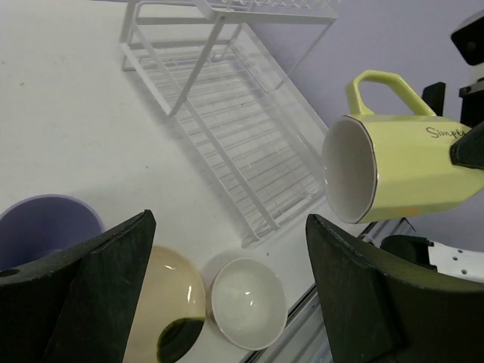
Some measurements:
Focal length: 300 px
<question>Interpolating halfway from the mug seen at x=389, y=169 toward the lavender tumbler, is the new point to the left or right of where you started?</question>
<answer>left</answer>
<question>Suppose the picture is mirrored left-to-right. Is the mug then to the right or left of the lavender tumbler?</question>
<answer>left</answer>
<question>With two side-by-side cameras at this spot, which would have the bigger pixel offset between views: the lavender tumbler or the mug?</question>
<answer>the mug</answer>
<question>Reading the image from its top edge downward, does the mug come after the lavender tumbler?</question>
<answer>no</answer>
